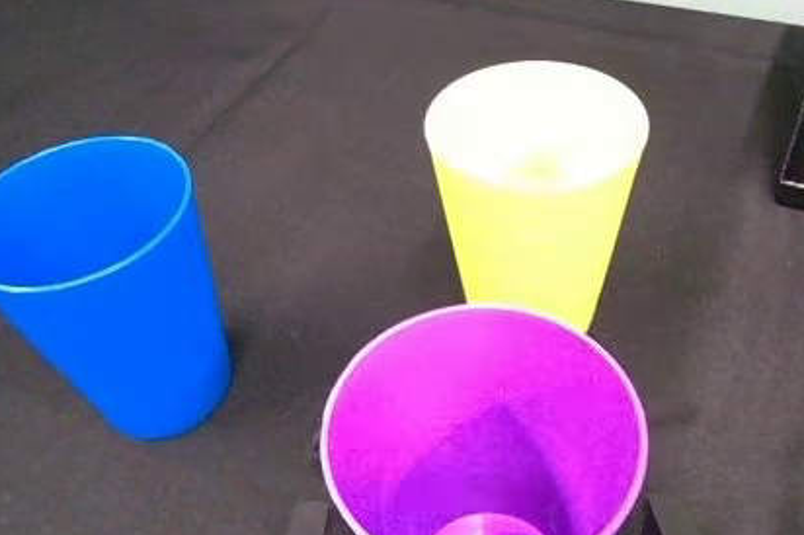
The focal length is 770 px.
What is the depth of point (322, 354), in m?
0.272
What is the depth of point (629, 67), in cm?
38.7
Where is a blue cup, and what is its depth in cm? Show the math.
Position in the image: (82, 241)
Opposite edges: (18, 162), (229, 373)
Apparent span = √((229 - 18)² + (373 - 162)²) = 298 px
Real span ≈ 9.0 cm
Depth = focal length · real span / apparent span = 770 · 9.0 / 298 = 23.3 cm
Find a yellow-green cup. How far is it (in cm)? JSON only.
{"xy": [537, 143], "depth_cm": 25.3}
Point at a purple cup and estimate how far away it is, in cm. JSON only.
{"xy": [484, 438], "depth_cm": 19.9}
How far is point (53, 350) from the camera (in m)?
0.209
